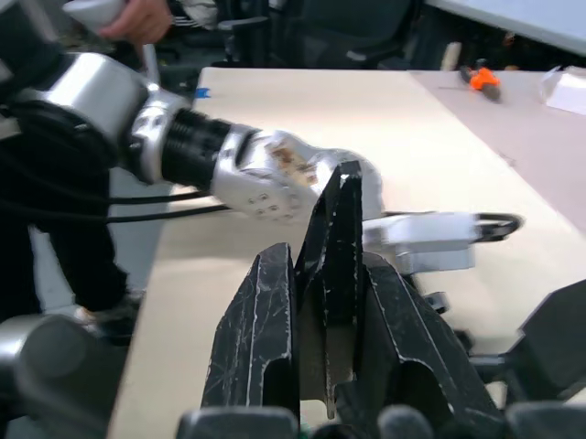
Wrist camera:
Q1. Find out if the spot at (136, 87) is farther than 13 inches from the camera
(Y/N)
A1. N

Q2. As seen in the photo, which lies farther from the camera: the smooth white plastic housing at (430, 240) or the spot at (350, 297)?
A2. the smooth white plastic housing at (430, 240)

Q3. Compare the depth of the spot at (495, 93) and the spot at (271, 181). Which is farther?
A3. the spot at (495, 93)

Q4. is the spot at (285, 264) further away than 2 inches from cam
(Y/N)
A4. Y

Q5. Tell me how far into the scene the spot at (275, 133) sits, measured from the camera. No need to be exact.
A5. 9 inches

